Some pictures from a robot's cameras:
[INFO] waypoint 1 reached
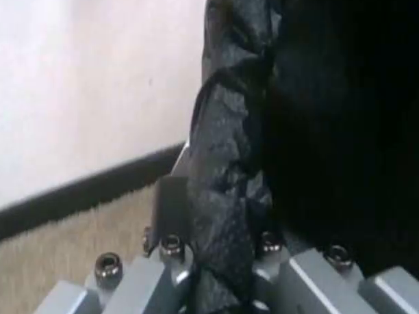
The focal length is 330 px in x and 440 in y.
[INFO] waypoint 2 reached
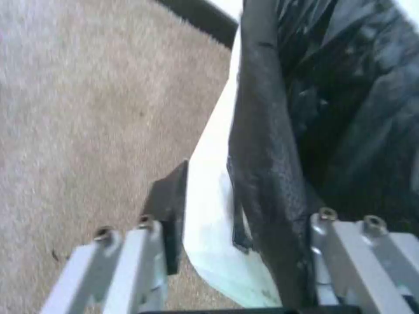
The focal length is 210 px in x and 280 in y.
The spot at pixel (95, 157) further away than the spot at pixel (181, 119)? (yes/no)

No.

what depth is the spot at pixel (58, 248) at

28.3cm.

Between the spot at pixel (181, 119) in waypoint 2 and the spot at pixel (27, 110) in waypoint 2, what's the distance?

23.5cm.

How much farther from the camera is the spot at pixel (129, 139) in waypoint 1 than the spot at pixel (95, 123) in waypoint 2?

24.3cm.

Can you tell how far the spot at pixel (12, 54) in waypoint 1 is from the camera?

42.9cm.

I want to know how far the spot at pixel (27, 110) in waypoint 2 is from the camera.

31.1cm.

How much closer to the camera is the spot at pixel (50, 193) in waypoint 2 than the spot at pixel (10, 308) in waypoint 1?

18.9cm.

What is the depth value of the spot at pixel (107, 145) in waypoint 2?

34.2cm.

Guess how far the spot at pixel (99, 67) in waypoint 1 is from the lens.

49.5cm.

